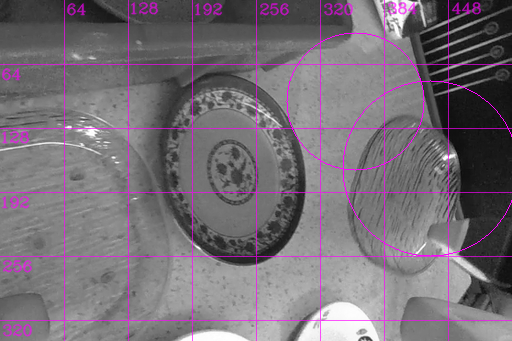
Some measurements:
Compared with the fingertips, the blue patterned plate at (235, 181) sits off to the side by 0.9 centimetres to the right.
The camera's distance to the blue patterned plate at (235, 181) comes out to 29.4 centimetres.
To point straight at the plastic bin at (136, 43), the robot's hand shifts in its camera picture up.
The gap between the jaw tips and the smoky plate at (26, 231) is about 15.2 centimetres.
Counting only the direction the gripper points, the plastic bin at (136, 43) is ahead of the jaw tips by 8.7 centimetres.
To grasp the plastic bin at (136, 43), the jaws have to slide left.
